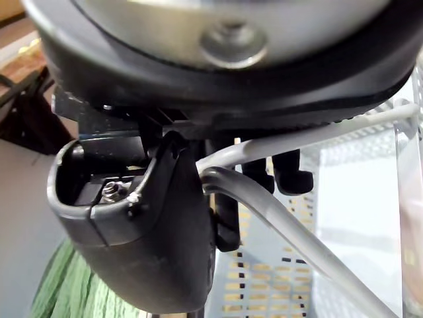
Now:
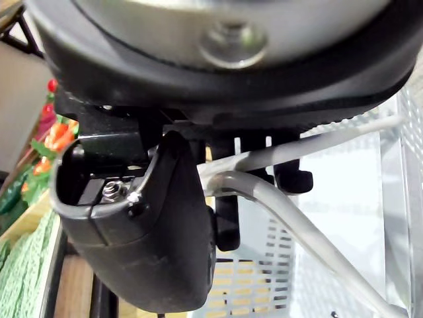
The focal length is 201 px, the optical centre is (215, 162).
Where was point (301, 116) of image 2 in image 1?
on the gripper
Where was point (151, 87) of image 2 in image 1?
on the gripper
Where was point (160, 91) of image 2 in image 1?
on the gripper
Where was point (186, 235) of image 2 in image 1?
on the gripper
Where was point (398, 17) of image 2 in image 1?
on the gripper
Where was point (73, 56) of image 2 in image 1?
on the gripper
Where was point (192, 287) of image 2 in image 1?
on the gripper
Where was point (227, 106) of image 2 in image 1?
on the gripper
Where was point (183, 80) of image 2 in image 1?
moved
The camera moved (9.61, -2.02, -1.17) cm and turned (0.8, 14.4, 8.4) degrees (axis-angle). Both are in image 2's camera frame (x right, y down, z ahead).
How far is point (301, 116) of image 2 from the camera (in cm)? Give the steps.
Match in image 1: it moves with the camera, so can't triangulate
Depth ≈ 6.2 cm
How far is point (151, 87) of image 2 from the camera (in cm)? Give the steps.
Match in image 1: it moves with the camera, so can't triangulate
Depth ≈ 4.9 cm
